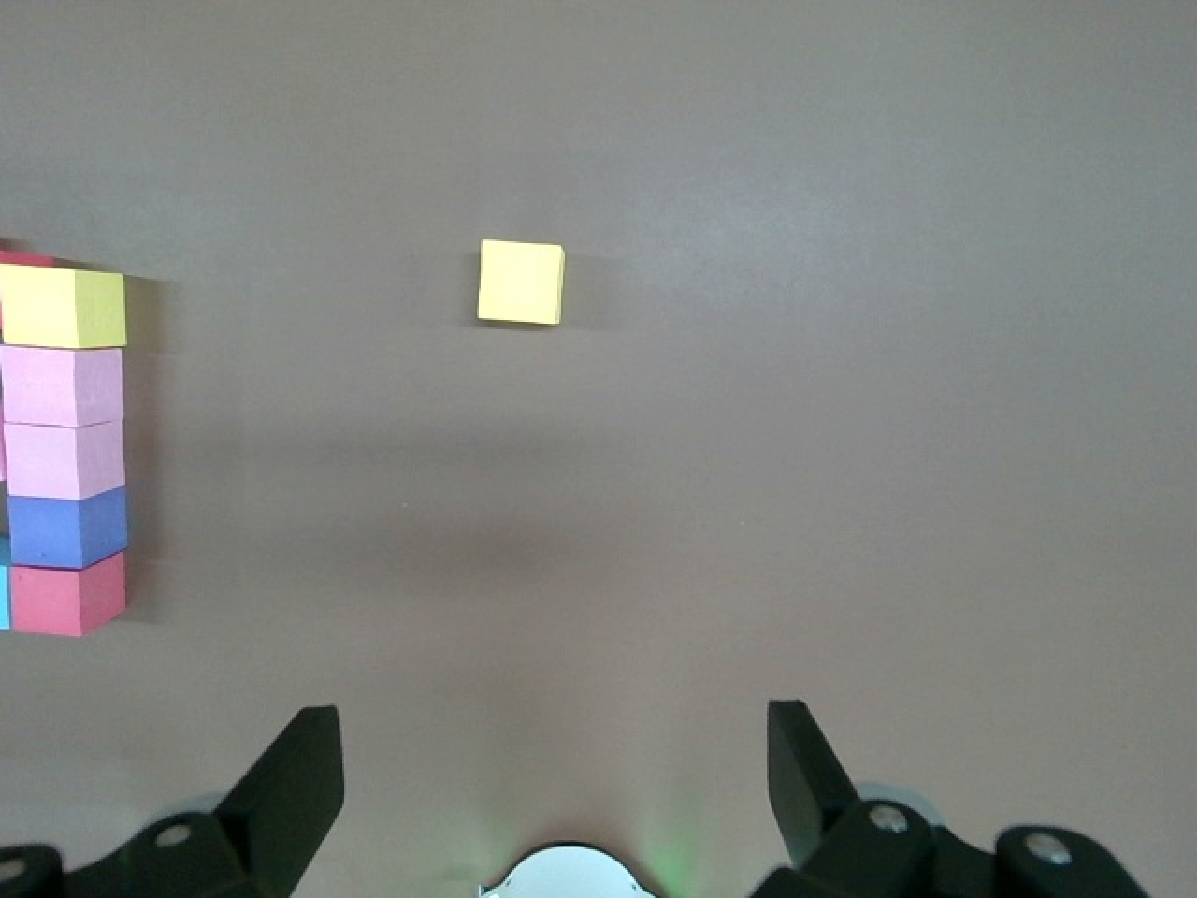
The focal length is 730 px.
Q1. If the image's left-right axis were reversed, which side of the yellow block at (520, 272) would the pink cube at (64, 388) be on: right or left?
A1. right

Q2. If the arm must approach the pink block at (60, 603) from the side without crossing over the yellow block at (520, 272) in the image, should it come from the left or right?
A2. left

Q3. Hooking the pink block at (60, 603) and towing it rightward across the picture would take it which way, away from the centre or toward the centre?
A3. toward the centre

